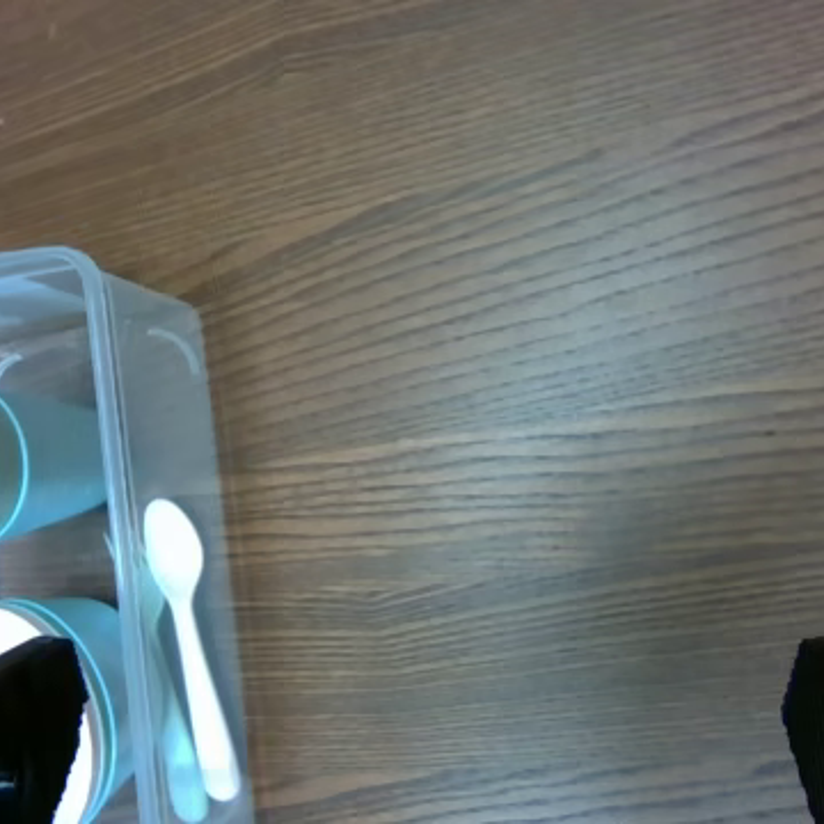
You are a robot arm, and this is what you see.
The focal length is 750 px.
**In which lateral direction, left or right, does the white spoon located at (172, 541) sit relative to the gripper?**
Left.

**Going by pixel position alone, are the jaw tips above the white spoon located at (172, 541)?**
No.

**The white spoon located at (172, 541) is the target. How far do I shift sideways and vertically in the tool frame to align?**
Left 12.9 cm, then down 14.6 cm.

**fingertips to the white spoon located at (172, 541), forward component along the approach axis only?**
24.1 cm.

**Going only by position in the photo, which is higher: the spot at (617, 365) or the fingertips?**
The spot at (617, 365).

